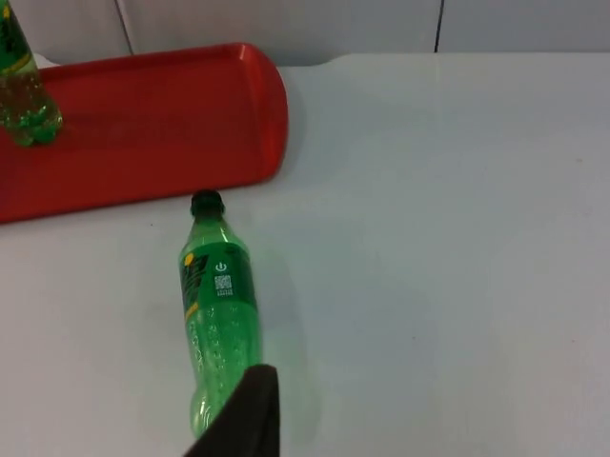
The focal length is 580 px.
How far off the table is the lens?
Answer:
around 16.6 inches
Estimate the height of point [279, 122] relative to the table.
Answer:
around 1.1 inches
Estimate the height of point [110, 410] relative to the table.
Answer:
around 0.0 inches
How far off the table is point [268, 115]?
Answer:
around 0.8 inches
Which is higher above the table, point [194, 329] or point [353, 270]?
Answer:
point [194, 329]
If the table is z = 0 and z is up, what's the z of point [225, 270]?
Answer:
around 2.4 inches
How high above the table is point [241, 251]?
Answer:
around 2.0 inches
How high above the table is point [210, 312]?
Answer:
around 2.4 inches
